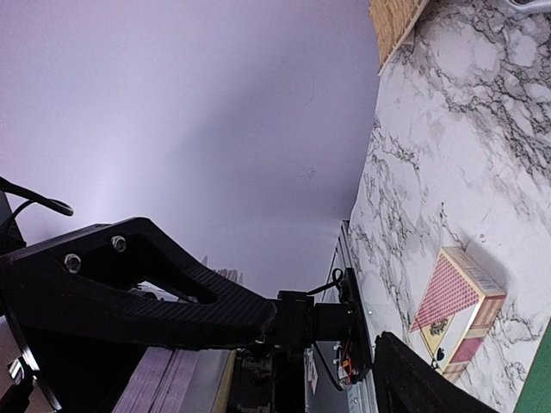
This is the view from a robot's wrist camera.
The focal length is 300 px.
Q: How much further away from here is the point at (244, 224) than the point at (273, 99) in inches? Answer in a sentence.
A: It's 5.6 inches deeper.
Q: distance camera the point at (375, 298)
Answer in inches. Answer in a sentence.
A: The camera is 14.5 inches from the point at (375, 298).
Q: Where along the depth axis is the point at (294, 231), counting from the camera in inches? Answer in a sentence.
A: The depth is 24.5 inches.
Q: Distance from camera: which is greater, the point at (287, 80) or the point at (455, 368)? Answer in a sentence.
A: That's the point at (287, 80).
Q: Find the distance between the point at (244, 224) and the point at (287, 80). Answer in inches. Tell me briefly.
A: Around 12.0 inches.
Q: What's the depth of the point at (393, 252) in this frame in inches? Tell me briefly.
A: 13.0 inches or so.
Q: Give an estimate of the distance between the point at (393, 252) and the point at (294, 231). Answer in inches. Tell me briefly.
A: Somewhere around 12.1 inches.
